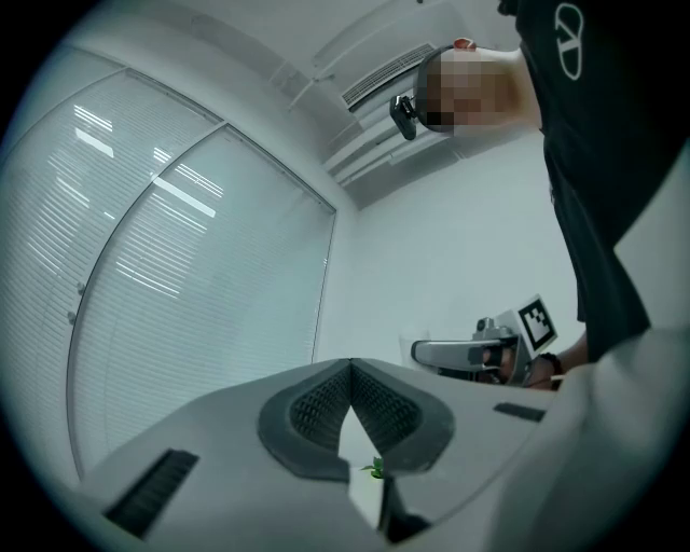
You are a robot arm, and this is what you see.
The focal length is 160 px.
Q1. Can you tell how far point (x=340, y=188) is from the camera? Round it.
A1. 150 cm

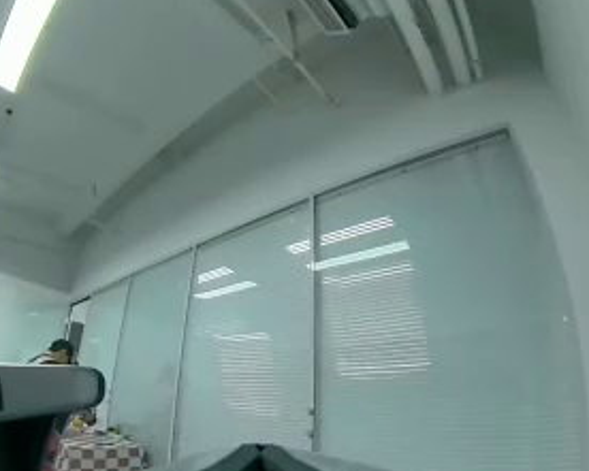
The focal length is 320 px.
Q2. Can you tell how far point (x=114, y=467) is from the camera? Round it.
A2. 162 cm

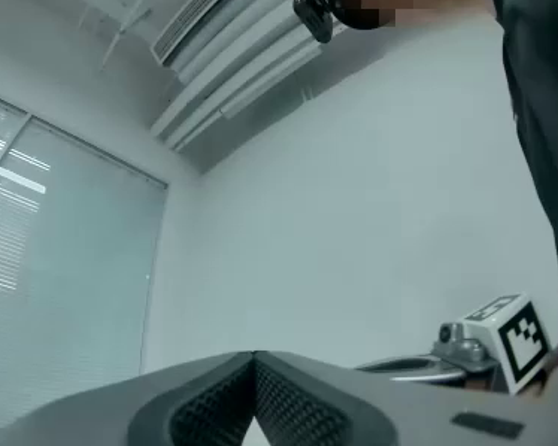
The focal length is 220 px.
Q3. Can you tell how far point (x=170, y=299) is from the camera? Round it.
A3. 131 cm

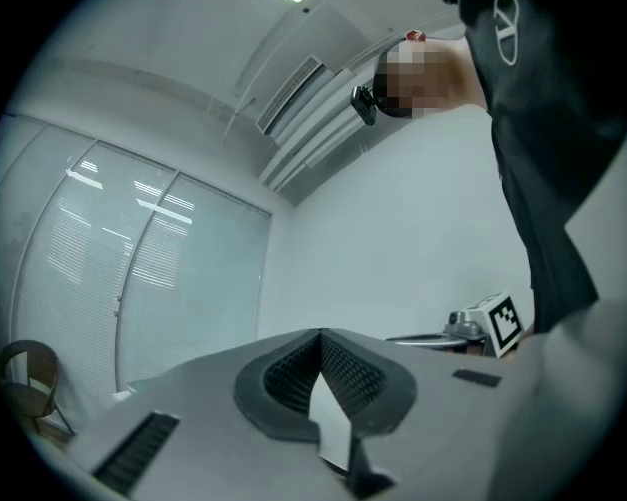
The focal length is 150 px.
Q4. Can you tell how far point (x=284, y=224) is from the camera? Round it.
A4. 179 cm

